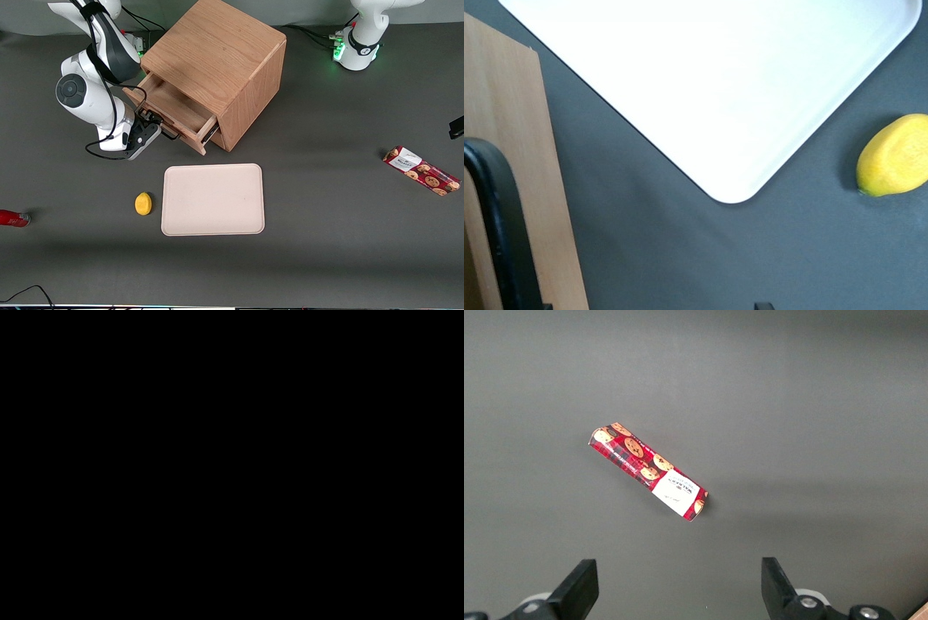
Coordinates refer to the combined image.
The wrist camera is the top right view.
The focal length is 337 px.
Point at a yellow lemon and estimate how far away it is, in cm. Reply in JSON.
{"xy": [903, 155], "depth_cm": 29.1}
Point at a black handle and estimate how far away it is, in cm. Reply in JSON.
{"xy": [502, 245], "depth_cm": 10.7}
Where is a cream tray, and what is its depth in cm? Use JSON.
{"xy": [738, 71], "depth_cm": 34.4}
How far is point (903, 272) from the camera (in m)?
0.341
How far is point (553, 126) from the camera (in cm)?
38.8
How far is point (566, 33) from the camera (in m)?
0.370
